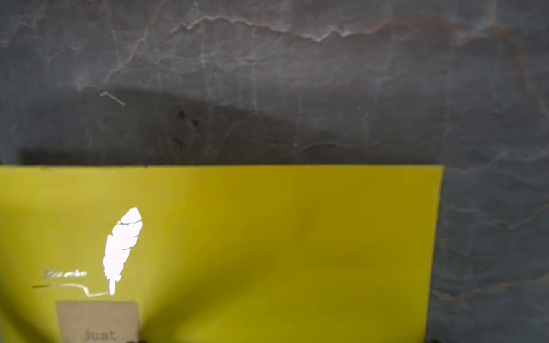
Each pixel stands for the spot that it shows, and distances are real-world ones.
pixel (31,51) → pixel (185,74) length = 8.5 cm
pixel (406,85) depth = 8.6 cm
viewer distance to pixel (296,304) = 9.1 cm
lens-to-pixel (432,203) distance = 8.5 cm
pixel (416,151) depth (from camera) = 8.7 cm
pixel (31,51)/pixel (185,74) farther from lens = Pixel (31,51)
